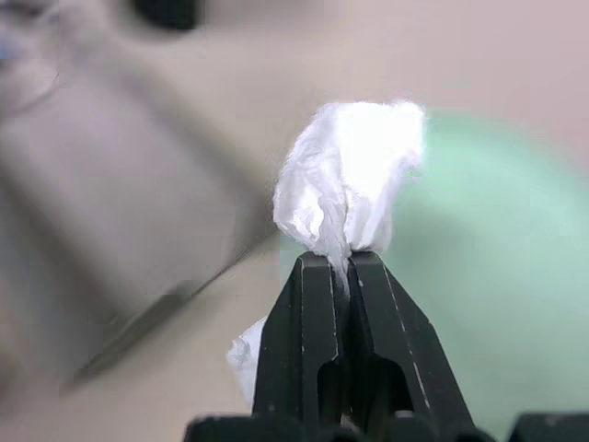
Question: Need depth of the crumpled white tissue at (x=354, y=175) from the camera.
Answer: ~10.0 cm

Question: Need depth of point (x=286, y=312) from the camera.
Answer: ~7.2 cm

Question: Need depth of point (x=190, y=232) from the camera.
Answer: ~19.3 cm

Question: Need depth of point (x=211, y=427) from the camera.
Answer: ~5.3 cm

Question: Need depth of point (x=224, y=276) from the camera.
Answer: ~18.4 cm

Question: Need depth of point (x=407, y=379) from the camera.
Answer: ~5.9 cm

